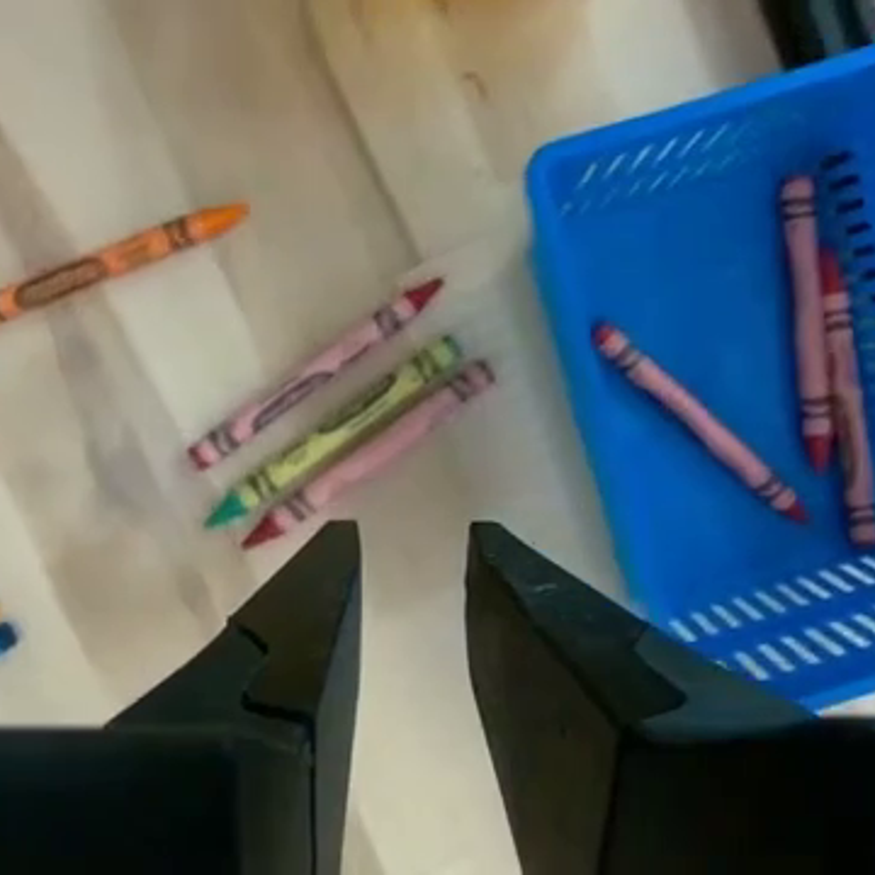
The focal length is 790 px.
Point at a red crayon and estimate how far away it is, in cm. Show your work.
Pixel: (613, 343)
Endpoints: (597, 329), (806, 519)
Apparent span = sqrt((806 - 597)^2 + (519 - 329)^2) = 282 px
Real span: about 8.8 cm
Depth = focal length * real span / apparent span = 790 * 8.8 / 282 = 24.7 cm
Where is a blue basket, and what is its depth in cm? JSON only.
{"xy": [834, 621], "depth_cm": 22.0}
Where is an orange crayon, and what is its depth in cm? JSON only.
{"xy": [207, 222], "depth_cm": 23.4}
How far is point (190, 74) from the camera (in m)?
0.24
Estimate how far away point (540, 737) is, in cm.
7.8
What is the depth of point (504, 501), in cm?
24.7
